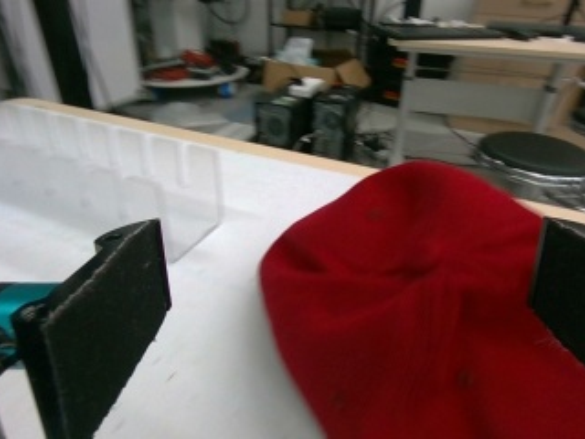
How far is the surface at (x=128, y=306) to the surface at (x=138, y=37)? I need it in centimeters. Leave out the unit.
=> 343.0
How far is the surface at (x=470, y=361) to the surface at (x=148, y=88)? I need it in centimeters. Leave out the unit.
=> 318.7
How far is the surface at (x=545, y=178) to the surface at (x=214, y=33)? I need it in centimeters. Leave out the unit.
=> 313.0
What depth does the camera see the surface at (x=214, y=33) at? I need it in centimeters. Leave out the unit.
=> 341.1
